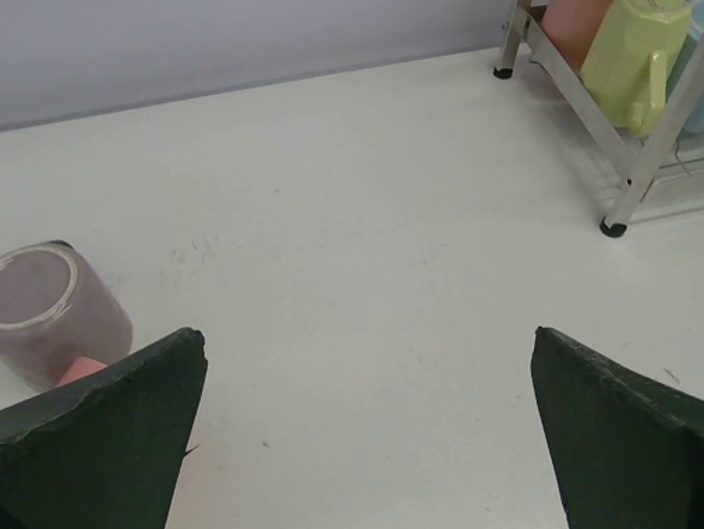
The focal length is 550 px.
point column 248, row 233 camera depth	0.518m
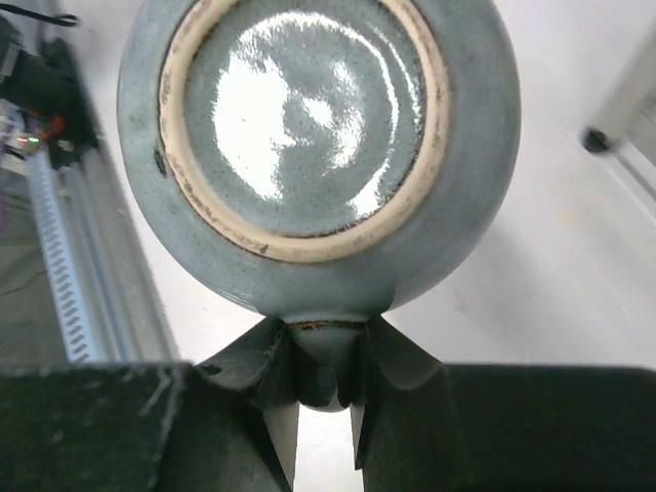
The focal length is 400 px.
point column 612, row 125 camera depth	0.255m
